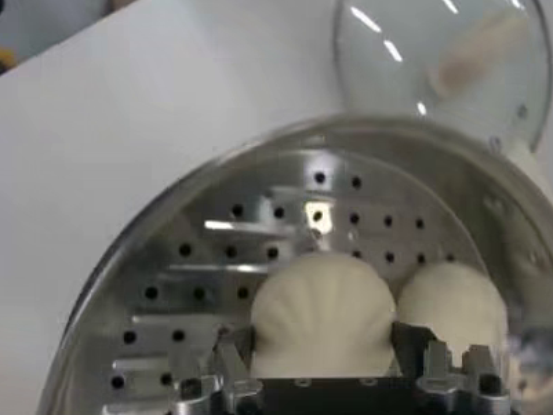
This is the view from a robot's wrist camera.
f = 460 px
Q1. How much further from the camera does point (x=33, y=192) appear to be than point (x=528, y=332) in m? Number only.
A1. 0.074

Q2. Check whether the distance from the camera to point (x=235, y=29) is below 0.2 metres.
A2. No

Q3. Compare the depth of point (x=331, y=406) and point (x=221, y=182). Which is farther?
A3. point (x=221, y=182)

